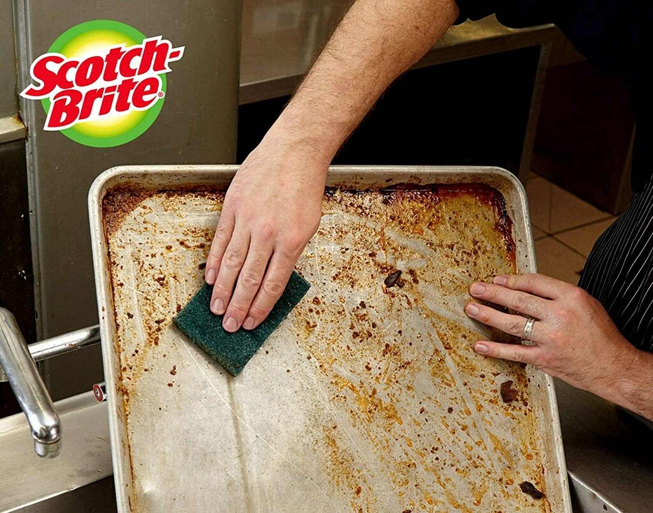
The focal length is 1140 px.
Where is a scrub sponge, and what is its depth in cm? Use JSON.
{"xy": [241, 339], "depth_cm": 117.2}
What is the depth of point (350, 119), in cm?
127.6
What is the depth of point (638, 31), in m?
1.25
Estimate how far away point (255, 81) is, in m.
1.73
